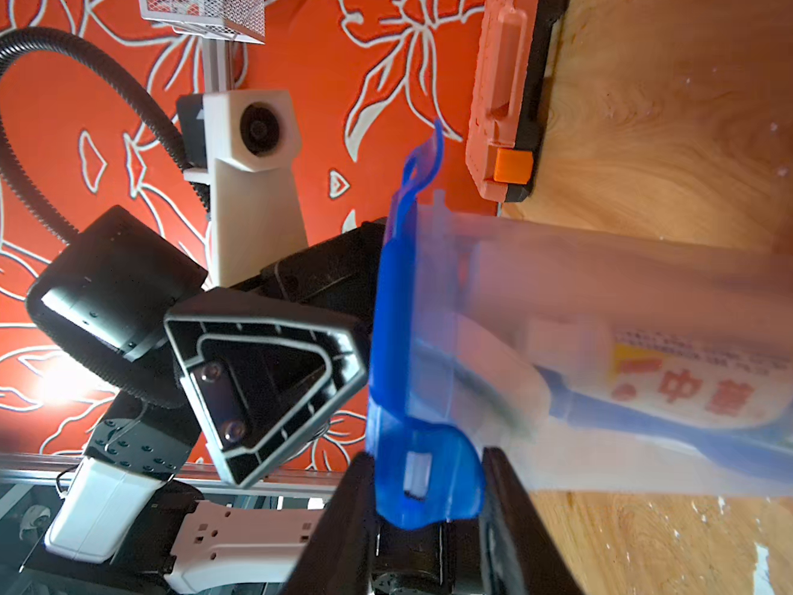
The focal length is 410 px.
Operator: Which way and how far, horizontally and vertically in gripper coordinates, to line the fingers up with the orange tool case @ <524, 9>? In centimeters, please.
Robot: You'd move 8.9 cm right and 10.0 cm up.
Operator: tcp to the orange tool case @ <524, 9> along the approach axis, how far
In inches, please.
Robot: Close to 15.1 in.
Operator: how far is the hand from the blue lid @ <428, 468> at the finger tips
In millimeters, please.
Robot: roughly 7 mm
